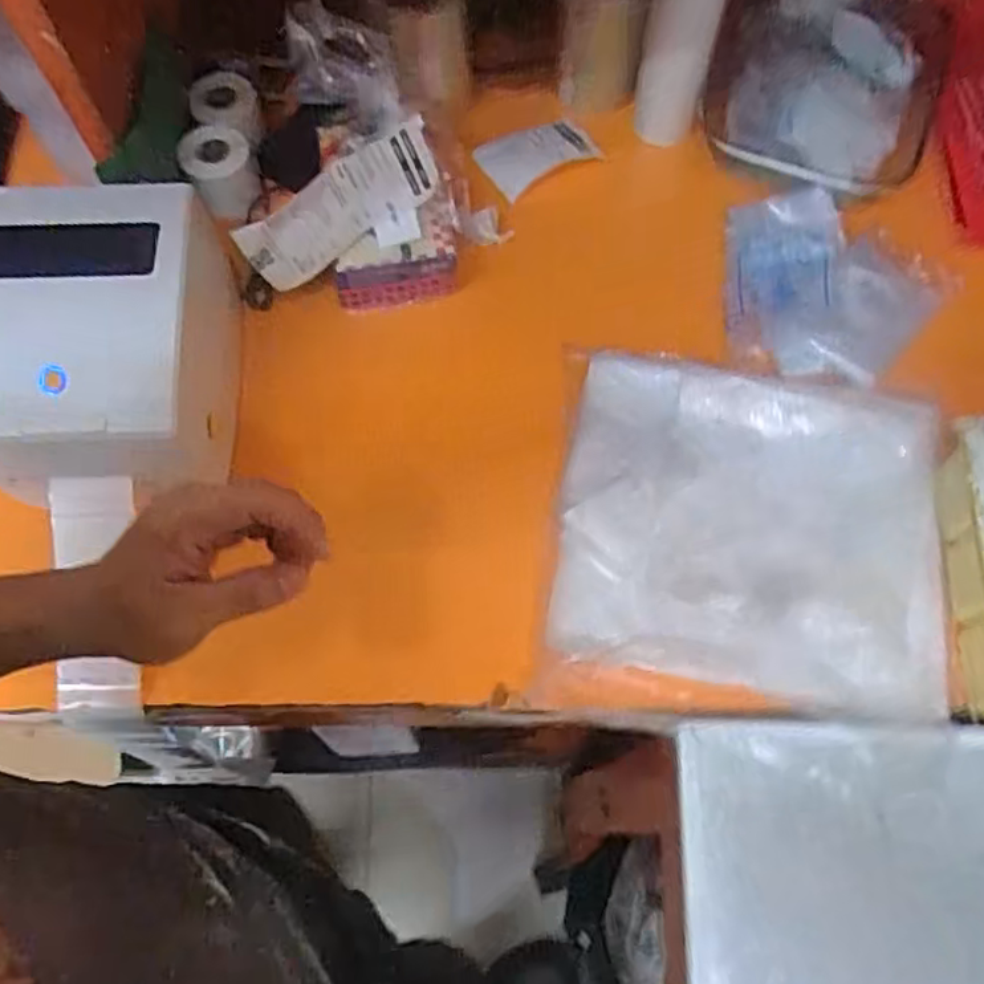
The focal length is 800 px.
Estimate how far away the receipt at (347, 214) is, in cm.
70.6
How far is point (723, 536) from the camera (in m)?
0.64
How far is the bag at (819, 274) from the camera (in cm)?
73.3
